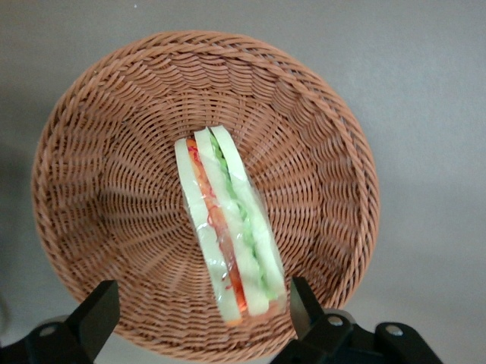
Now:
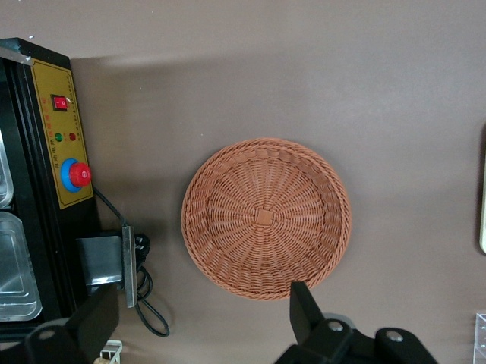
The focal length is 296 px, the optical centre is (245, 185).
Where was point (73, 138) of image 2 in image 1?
out of view
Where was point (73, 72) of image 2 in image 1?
out of view
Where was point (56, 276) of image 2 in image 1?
out of view
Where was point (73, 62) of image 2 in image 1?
out of view
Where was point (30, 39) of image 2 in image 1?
out of view
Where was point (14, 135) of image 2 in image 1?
out of view
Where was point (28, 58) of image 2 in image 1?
out of view
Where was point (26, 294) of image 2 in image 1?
out of view
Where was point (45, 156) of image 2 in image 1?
out of view
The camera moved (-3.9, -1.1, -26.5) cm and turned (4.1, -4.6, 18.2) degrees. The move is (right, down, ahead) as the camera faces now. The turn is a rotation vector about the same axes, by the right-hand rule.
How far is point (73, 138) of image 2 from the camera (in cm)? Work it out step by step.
In image 1: out of view, so can't triangulate
Depth ≈ 51.2 cm
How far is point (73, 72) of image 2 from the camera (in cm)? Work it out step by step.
In image 1: out of view, so can't triangulate
Depth ≈ 53.2 cm
